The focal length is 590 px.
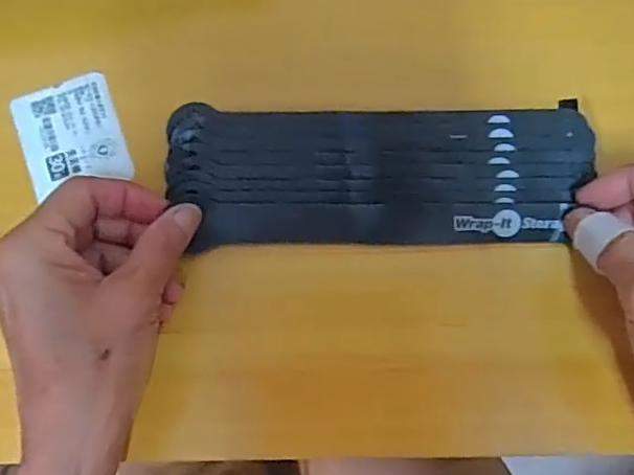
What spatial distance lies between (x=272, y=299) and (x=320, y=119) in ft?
0.302

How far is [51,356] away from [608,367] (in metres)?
0.235

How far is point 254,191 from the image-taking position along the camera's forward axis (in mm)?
285

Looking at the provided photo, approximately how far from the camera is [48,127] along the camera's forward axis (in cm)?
29.6

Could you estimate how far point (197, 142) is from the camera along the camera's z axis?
28.6 centimetres

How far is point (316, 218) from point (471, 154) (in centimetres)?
8.0

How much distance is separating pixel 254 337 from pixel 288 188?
0.076 meters

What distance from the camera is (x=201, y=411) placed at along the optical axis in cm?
28.8

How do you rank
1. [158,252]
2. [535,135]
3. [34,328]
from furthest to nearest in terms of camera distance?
[535,135]
[158,252]
[34,328]

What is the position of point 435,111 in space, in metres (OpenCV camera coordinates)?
(0.058, -0.061, 0.289)

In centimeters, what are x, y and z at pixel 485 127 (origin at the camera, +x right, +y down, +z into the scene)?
(8.1, -5.3, 28.6)

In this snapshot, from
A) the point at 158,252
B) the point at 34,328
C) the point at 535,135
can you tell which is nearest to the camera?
the point at 34,328

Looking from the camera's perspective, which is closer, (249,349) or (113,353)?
(113,353)

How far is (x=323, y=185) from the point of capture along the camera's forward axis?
11.39 inches

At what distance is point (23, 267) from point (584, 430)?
251 millimetres

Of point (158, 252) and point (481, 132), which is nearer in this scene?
point (158, 252)

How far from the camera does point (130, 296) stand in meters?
0.230

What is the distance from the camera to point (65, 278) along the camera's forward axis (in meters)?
0.226

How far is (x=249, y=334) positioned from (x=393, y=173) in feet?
0.350

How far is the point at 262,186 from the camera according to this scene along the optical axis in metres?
0.286

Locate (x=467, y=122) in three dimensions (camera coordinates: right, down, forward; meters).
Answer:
(0.073, -0.055, 0.287)

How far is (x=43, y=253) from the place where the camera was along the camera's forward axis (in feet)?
0.740

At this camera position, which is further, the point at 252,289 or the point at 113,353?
the point at 252,289
